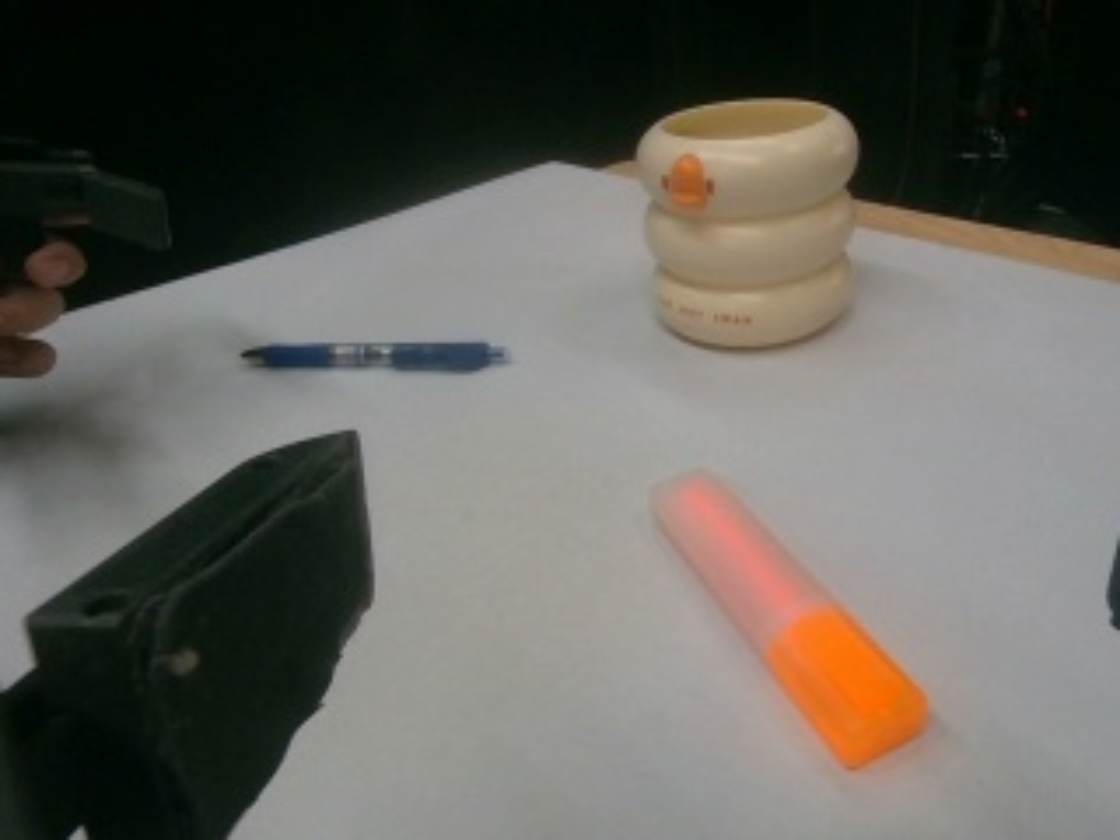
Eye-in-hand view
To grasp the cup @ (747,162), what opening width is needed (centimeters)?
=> 9.5 cm.
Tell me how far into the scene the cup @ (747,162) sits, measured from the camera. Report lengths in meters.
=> 0.318 m.
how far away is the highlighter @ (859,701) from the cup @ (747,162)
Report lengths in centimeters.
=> 22.1 cm.
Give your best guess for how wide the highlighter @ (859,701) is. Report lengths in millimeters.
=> 25 mm.
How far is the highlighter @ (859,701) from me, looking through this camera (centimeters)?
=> 18.4 cm.
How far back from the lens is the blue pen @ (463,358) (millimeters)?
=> 378 mm.
